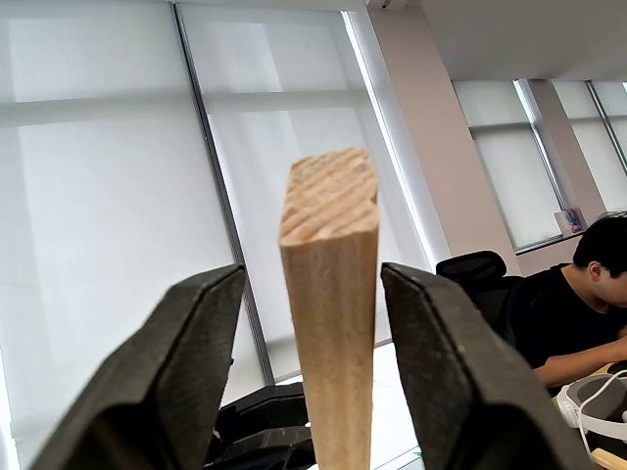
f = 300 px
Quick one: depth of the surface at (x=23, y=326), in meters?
1.177 m
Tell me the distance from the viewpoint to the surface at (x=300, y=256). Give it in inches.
3.1 in
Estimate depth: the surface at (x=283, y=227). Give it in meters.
0.081 m
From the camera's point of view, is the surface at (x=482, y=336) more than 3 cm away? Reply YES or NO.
YES
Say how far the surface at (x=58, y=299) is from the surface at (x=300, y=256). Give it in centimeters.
158.4 cm
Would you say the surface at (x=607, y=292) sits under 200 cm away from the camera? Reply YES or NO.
YES
